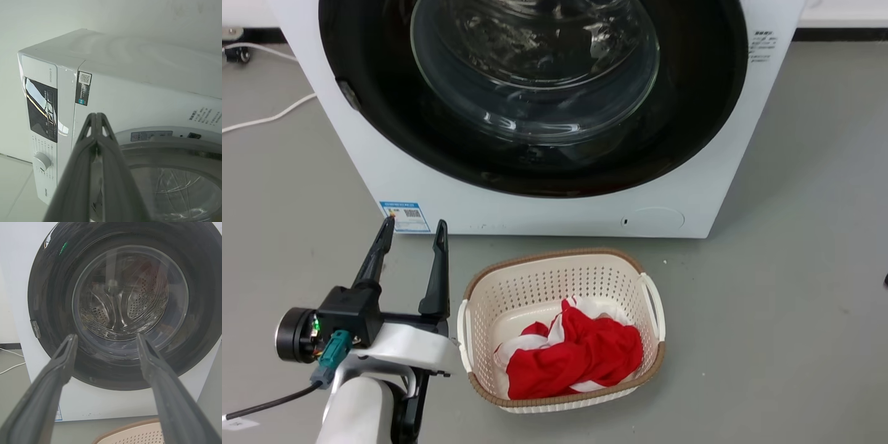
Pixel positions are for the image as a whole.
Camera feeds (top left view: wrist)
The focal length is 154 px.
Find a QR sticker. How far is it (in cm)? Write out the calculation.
Location: (83, 88)
Edge pixels: (79, 104), (85, 72)
Apparent size = √((85 - 79)² + (104 - 72)²) = 33 px
True size ≈ 6.4 cm
Distance = focal length · true size / apparent size = 154 · 6.4 / 33 = 29.9 cm
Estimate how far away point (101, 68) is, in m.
0.286
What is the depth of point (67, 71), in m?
0.290
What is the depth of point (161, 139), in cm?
27.7
